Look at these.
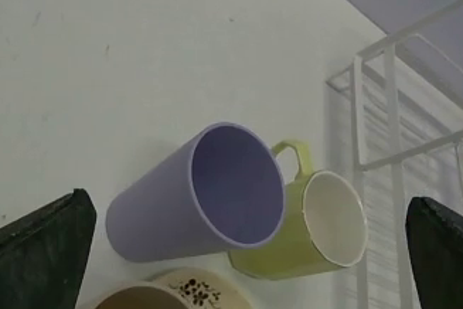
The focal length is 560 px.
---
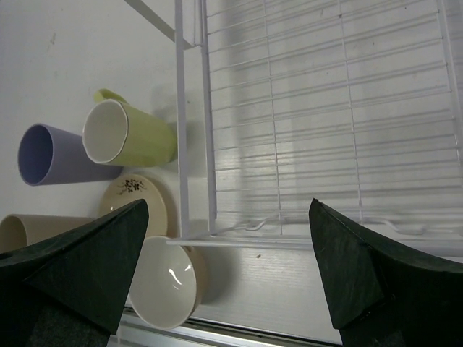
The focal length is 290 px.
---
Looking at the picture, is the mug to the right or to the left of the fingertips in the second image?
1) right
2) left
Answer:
2)
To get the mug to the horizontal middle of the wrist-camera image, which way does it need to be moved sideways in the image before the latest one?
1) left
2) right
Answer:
1)
